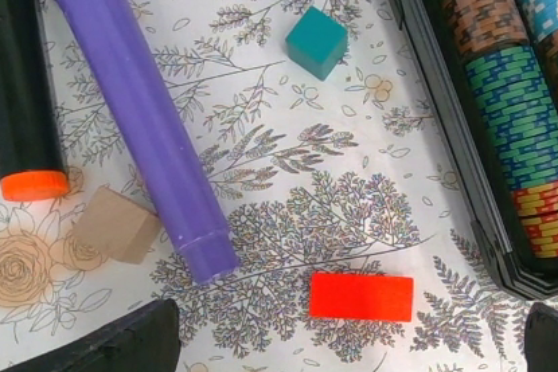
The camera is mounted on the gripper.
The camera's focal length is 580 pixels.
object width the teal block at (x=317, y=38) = 3.0 cm
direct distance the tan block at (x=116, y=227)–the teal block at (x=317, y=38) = 14.6 cm
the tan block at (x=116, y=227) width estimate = 3.8 cm
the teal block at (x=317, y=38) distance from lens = 31.3 cm
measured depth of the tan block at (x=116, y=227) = 29.6 cm
